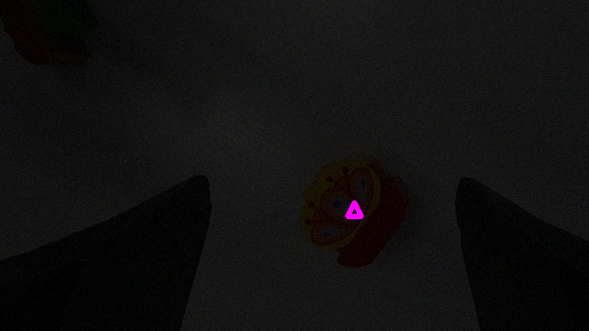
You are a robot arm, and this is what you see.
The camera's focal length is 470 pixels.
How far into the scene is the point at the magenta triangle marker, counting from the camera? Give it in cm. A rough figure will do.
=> 30
